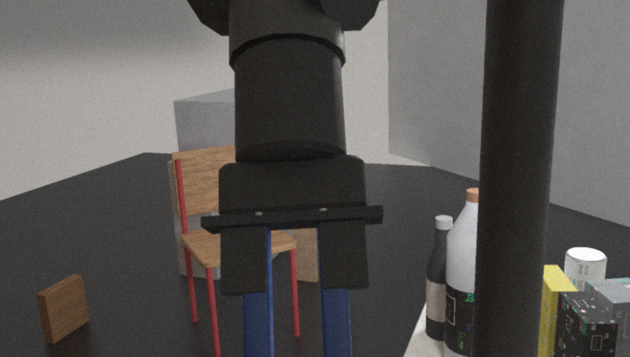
Query: depth of point 431,37
Round it.
Result: 5.2 metres
Query: Which has more distance from the camera: point 368,230 or point 585,256?
Result: point 368,230
Query: Which is farther out, point 163,282 or point 585,226?
Result: point 585,226
